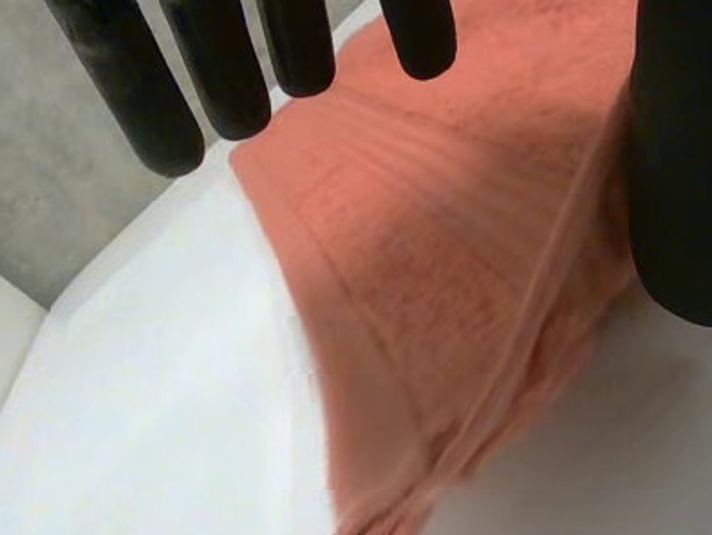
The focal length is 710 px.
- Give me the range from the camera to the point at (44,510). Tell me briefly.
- The camera depth at the point at (44,510) is 11.5 in.
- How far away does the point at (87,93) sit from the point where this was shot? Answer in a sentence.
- Relative to the camera, the point at (87,93) sits at a depth of 23.1 in.
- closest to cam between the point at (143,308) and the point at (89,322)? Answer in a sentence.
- Between the point at (143,308) and the point at (89,322), the one more in the foreground is the point at (143,308).
